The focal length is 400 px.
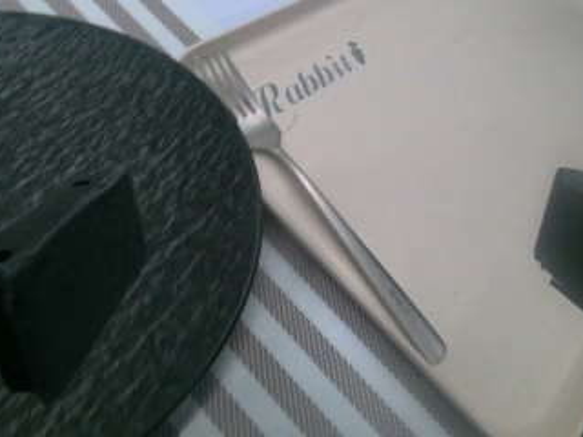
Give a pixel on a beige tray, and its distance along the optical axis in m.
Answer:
[476,137], 0.241 m

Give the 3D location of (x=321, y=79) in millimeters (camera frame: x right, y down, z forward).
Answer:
(19, -85, 242)

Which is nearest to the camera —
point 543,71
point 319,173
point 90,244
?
point 90,244

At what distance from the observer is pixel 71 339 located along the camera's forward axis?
0.220ft

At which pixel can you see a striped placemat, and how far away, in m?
(312, 363), 0.170 m

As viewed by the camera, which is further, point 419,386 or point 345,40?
point 345,40

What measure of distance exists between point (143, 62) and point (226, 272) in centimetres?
11.6

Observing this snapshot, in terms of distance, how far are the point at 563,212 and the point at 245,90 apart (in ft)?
0.61

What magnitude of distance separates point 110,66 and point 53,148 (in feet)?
0.16

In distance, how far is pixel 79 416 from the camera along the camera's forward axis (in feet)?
0.44

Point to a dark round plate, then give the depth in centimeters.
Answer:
(66, 137), 18.6 centimeters

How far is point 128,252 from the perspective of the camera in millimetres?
82

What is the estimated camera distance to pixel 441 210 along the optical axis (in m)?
0.21

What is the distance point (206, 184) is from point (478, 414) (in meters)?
0.16

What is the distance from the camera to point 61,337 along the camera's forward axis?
0.06m

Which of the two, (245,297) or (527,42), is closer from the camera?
(245,297)

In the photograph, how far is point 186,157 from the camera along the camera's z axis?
0.18m

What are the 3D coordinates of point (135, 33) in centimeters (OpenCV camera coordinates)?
(-9.1, -10.9, 23.7)

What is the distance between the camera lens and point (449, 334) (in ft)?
0.60

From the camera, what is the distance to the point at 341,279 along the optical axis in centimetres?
18.3

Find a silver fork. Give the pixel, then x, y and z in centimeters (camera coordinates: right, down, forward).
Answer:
(339, 237), at (2.4, 0.9, 19.5)
